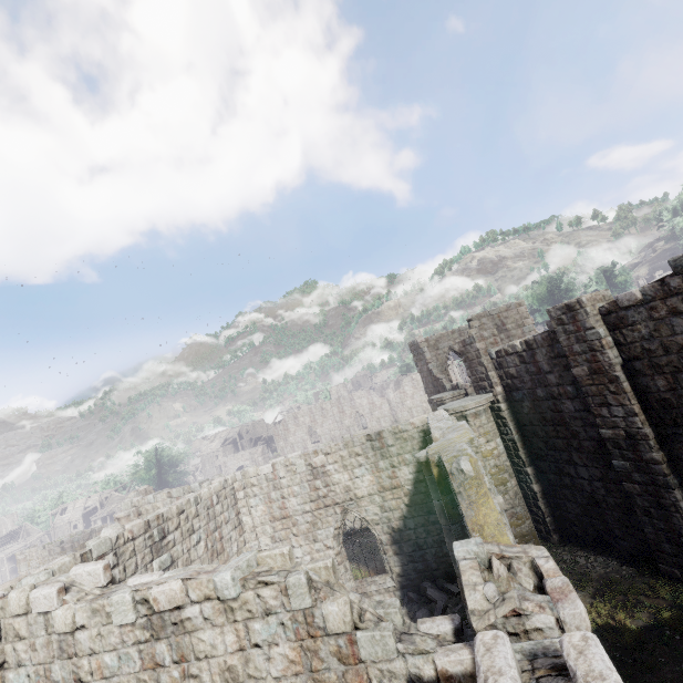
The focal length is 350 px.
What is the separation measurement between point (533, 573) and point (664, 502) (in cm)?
787

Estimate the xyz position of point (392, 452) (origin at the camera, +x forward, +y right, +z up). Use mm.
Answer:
(14464, 2071, -4549)

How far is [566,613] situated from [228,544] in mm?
13081

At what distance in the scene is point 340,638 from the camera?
518 centimetres

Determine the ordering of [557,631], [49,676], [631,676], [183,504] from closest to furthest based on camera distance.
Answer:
1. [557,631]
2. [49,676]
3. [631,676]
4. [183,504]

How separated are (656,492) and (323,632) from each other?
33.5ft

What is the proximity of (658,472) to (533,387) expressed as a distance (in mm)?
4327

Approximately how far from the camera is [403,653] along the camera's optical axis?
496cm

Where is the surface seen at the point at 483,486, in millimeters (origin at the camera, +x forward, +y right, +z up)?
(7221, 2874, -2962)

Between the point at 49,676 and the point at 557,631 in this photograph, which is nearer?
the point at 557,631

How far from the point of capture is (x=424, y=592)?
13209mm

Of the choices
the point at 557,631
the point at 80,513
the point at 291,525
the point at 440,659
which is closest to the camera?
the point at 557,631

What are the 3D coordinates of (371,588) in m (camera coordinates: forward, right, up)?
(14.38, 1.21, -10.03)

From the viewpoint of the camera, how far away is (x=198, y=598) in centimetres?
572

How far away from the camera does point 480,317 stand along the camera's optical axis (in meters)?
22.2

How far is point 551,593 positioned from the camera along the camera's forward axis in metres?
4.45

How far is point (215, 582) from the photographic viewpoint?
562 cm

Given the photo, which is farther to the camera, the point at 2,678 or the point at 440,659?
the point at 2,678

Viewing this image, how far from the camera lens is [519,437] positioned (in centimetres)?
1446

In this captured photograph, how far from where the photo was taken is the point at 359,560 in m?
18.8

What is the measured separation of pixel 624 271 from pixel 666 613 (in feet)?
208

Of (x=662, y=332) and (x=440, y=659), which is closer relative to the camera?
(x=440, y=659)

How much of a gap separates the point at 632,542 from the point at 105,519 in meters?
86.9
